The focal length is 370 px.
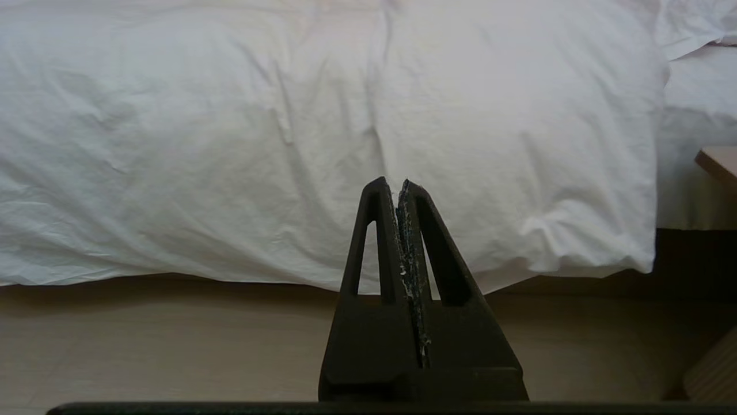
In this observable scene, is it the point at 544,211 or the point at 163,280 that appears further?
the point at 163,280

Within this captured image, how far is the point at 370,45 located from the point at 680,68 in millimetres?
463

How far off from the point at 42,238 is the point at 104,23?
1.250 ft

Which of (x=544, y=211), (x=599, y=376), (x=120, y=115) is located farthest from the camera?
(x=599, y=376)

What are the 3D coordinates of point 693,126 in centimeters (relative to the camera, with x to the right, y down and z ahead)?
(46.0, -11.5, 52.8)

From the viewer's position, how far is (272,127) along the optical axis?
1.828 feet

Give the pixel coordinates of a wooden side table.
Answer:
(720,164)

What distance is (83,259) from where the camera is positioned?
0.675 m

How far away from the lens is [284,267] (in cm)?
63.8

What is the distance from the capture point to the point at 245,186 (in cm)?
58.5

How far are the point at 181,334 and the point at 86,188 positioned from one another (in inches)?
14.92

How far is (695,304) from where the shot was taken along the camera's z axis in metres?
0.880

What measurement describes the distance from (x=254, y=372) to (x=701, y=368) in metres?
0.804

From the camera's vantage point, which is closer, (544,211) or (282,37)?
(544,211)

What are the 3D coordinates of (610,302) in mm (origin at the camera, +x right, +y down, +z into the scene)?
(574, 229, 890)

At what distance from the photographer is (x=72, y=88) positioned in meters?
0.563

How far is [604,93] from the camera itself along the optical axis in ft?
1.538

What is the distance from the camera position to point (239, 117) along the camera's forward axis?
555mm
